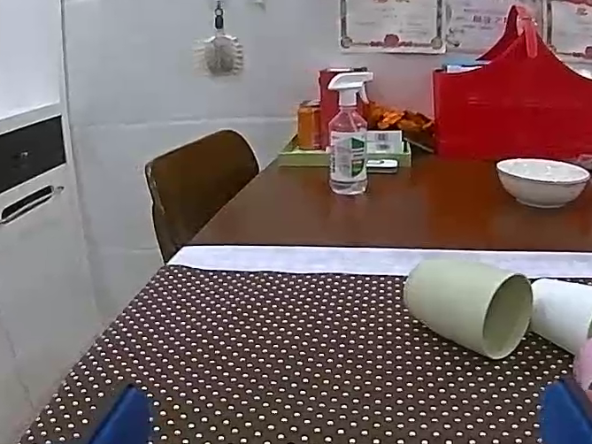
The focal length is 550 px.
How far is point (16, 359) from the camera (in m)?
1.280
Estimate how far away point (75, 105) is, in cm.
151.7
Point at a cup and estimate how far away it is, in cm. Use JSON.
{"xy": [477, 304], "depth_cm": 45.0}
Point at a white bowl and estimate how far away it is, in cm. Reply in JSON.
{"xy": [536, 180], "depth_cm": 87.0}
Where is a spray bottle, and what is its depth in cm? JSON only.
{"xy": [349, 128], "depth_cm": 96.8}
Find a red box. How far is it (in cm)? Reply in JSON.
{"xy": [526, 104], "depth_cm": 120.3}
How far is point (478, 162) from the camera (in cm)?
122.7
